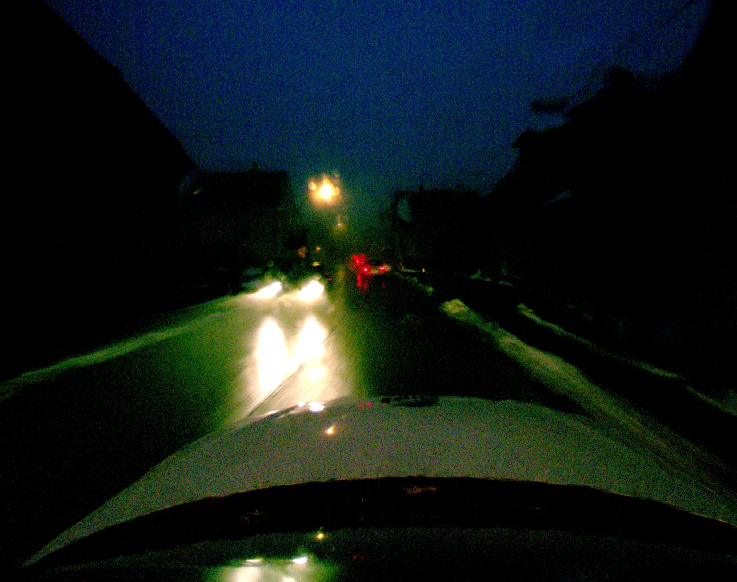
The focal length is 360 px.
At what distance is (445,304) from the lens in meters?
11.1

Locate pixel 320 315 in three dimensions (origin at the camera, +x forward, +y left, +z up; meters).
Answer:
(10.53, 1.34, -0.68)

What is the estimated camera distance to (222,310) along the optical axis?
37.8 ft

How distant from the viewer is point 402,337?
729 centimetres

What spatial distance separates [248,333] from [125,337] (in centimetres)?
218

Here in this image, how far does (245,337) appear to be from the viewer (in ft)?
25.3

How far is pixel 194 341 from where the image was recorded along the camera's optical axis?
751 centimetres

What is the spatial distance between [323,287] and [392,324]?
437 centimetres

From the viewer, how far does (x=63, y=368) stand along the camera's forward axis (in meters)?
5.82

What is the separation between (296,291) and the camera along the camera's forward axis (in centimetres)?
1245

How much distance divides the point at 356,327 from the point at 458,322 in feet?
8.43

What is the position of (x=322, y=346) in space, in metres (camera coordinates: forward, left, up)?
(6.77, 0.81, -0.99)

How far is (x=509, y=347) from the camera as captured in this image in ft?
20.6

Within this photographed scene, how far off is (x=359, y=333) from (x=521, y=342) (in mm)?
3294

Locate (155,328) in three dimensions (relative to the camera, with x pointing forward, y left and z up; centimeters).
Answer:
(845, 465, -77)

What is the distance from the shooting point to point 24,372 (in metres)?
5.42

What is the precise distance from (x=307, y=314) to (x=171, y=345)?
388 centimetres

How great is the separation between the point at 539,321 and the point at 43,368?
374 inches
